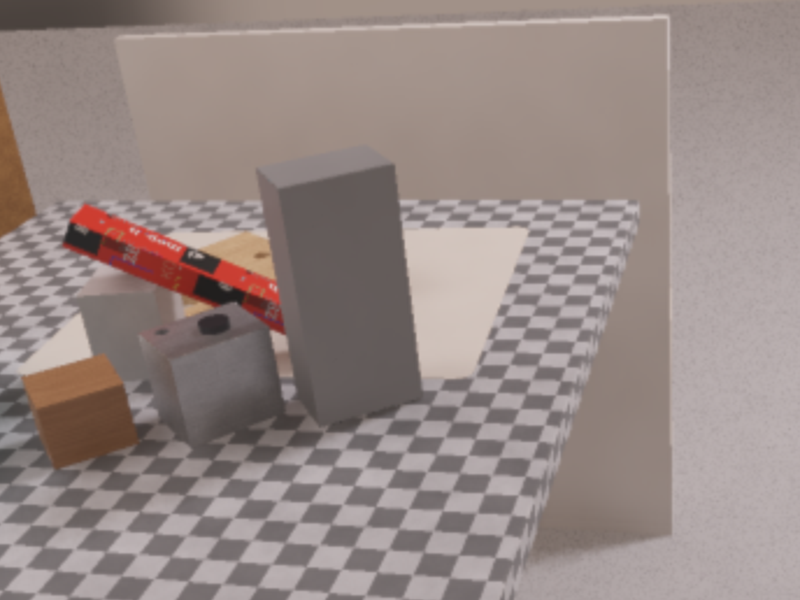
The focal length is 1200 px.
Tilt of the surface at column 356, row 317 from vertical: 0°
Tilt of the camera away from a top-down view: 67°
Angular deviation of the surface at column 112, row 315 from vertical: 0°
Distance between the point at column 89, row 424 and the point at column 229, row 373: 4.4 inches
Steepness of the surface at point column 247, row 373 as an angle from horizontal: 90°
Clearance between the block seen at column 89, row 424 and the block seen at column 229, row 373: 1.0 inches
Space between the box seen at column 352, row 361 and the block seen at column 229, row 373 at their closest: 0.6 inches
